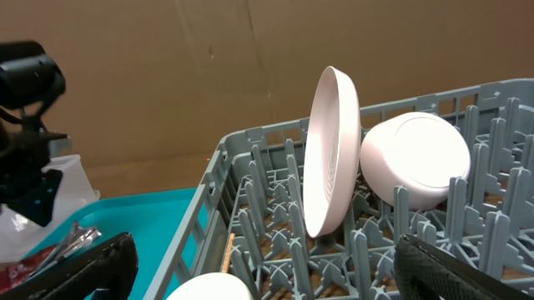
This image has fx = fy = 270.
**Is the grey dish rack at 482,198 on the left or right of the gripper as seen in the photo?**
right

**Is the teal tray at 145,215 on the left or right of the gripper as seen in the photo?**
left

**In the approach direction, what's the distance between the fingertips and the teal tray at 145,215?**
31.4 cm

**Give me the range from the camera to the grey dish rack at 482,198.**
31.7 cm

